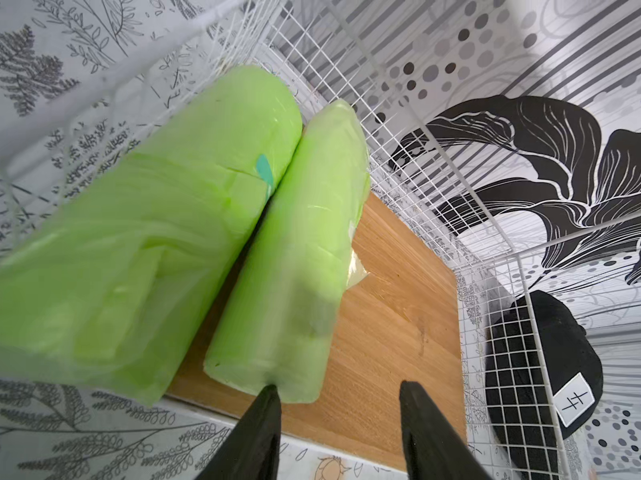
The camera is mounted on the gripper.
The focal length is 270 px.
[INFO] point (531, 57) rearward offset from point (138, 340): 0.17 m
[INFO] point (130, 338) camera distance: 0.07 m
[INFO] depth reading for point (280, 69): 0.25 m
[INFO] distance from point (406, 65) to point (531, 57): 0.11 m
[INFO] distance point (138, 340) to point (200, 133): 0.07 m
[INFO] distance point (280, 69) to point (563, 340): 0.43 m
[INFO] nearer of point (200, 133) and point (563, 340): point (200, 133)
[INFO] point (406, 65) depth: 0.26 m
